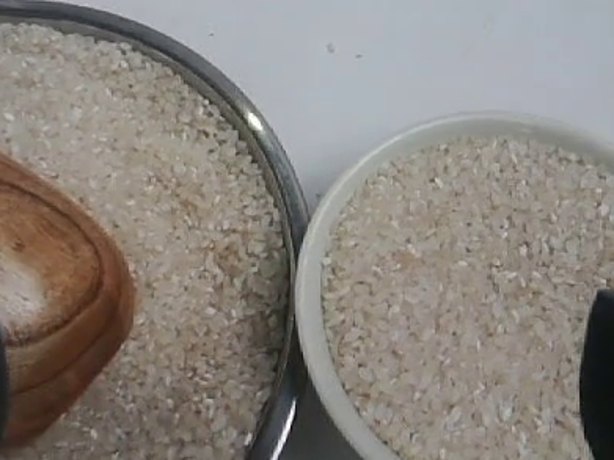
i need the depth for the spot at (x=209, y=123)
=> That's 10.9 inches.
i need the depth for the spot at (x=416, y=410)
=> That's 8.9 inches.
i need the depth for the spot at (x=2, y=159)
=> That's 8.4 inches.
